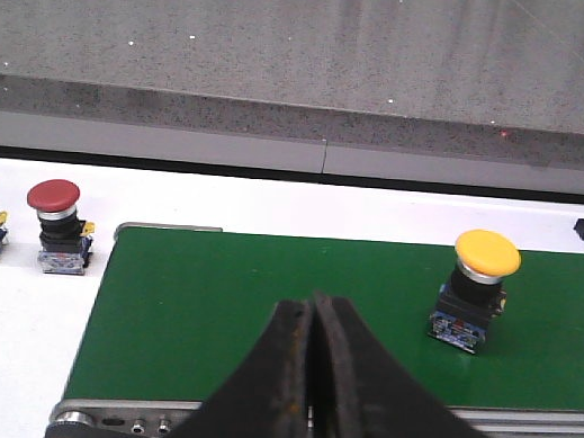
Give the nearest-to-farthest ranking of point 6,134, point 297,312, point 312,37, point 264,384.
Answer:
point 264,384 → point 297,312 → point 6,134 → point 312,37

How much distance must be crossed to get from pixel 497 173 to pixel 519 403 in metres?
0.352

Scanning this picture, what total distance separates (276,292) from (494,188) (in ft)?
1.200

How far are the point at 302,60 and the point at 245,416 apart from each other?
0.631 m

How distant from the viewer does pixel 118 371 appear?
326 millimetres

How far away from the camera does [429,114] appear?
582mm

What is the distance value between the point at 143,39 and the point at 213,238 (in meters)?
0.337

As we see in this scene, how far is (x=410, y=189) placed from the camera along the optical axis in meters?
0.643

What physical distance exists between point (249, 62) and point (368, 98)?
0.484 feet

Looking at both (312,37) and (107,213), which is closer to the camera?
(107,213)

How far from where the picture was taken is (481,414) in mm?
330

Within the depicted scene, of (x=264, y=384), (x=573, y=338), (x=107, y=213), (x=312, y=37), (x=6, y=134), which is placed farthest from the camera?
(x=312, y=37)

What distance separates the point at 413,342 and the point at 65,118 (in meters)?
0.423

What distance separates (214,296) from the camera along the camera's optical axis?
381 millimetres

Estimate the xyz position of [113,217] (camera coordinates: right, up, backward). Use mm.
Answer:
(-173, 1, -543)

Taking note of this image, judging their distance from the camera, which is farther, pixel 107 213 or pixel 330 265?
pixel 107 213

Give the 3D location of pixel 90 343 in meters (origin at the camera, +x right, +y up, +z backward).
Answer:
(-0.121, -0.075, -0.339)

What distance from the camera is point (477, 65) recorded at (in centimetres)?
71.7

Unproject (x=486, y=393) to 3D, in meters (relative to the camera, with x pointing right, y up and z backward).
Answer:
(0.119, -0.107, -0.339)

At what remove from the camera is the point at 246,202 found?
0.586 m

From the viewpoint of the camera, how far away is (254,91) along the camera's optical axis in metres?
0.579

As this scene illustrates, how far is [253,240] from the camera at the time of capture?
1.416 ft

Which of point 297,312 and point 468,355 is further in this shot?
point 468,355
